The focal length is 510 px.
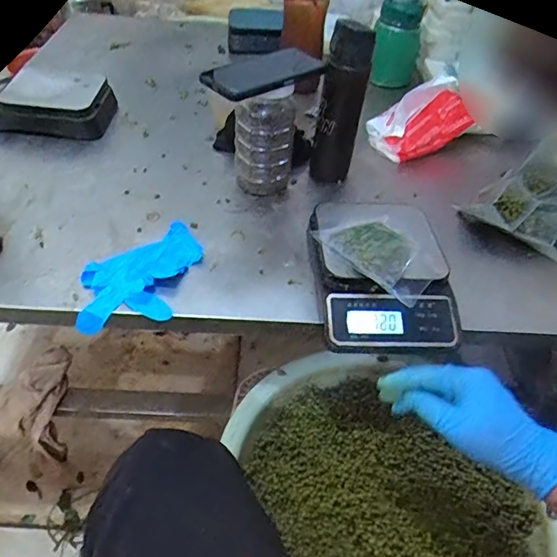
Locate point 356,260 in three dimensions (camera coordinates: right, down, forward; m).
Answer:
(0.085, -0.020, 0.549)

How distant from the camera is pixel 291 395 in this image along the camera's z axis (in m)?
0.66

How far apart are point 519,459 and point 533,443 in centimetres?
1.6

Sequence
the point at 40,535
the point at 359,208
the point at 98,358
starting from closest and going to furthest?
1. the point at 359,208
2. the point at 40,535
3. the point at 98,358

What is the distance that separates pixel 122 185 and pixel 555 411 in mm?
751

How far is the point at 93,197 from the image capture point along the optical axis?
709 mm

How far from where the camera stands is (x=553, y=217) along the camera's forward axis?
2.210 ft

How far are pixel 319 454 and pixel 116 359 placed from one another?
57.3cm

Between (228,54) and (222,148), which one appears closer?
(222,148)

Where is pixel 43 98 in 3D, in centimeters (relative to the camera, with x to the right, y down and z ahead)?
(-37.2, -28.5, 80.1)

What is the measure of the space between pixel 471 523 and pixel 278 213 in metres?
0.44

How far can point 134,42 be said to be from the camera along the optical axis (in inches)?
43.24

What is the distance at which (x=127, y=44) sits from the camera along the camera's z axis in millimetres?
1089

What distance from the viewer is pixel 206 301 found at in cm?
58.7

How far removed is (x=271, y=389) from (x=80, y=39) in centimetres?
88.8

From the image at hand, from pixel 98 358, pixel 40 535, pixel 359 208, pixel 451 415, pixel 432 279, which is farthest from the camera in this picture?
pixel 98 358

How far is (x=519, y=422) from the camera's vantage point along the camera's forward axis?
401 millimetres

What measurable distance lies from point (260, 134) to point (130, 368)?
591 millimetres

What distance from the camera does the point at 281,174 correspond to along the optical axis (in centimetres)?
72.7

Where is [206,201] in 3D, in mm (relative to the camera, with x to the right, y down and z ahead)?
(-103, -109, 719)

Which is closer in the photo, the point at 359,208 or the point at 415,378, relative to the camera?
the point at 415,378

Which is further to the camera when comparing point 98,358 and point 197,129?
point 98,358

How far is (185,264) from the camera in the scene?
61.2 cm
